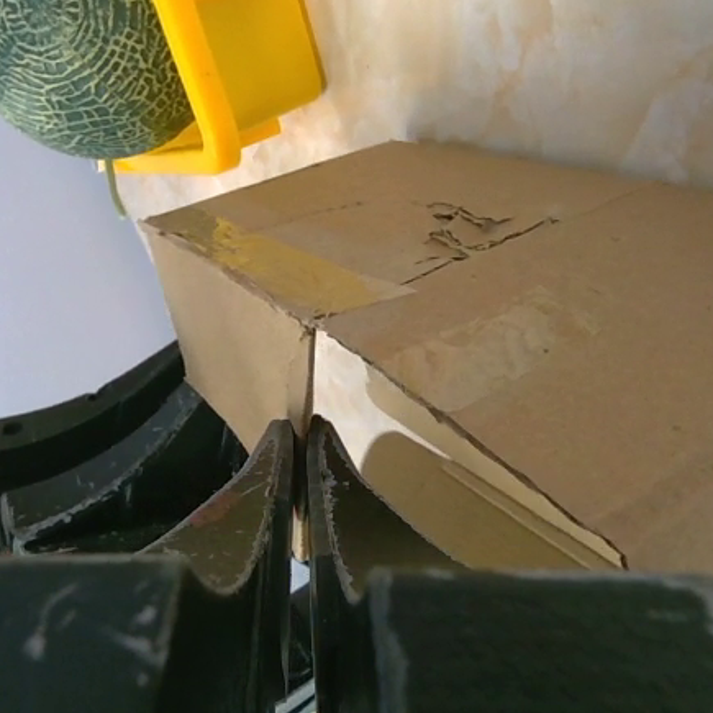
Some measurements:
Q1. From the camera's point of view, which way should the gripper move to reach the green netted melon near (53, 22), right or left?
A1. left

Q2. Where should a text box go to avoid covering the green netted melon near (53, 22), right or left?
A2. right

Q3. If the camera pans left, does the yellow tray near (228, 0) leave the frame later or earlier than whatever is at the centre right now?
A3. later

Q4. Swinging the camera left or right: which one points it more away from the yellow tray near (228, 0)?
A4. right

